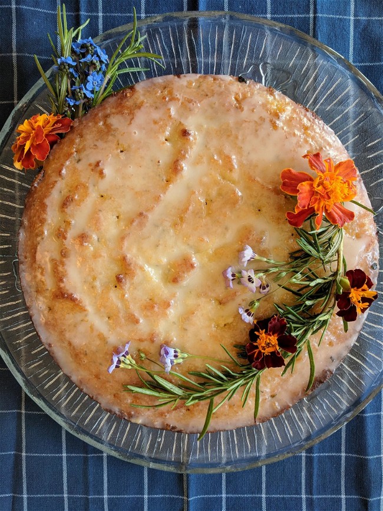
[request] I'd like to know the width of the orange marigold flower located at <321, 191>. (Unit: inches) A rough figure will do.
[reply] 2 in
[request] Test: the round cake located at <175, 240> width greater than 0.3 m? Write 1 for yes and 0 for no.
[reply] 0
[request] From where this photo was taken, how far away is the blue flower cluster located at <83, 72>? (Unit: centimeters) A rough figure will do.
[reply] 49 cm
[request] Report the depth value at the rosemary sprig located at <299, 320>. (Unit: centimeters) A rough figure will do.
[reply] 46 cm
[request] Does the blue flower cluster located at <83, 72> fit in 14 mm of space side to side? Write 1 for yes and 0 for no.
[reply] 0
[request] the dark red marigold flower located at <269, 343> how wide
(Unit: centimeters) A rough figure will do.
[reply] 4 cm
